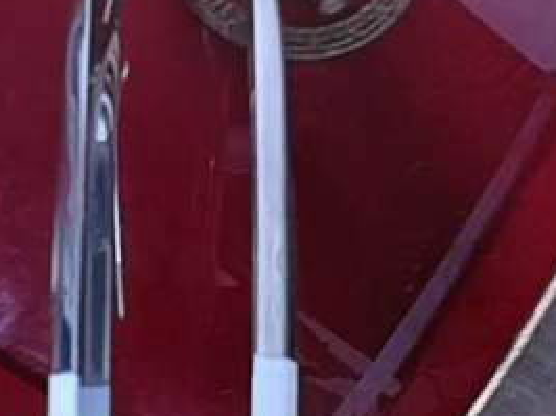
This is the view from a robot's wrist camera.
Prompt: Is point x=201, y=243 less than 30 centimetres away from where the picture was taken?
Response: yes

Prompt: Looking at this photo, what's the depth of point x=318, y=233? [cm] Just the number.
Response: 14.7

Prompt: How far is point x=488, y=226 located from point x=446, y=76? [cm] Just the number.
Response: 3.4

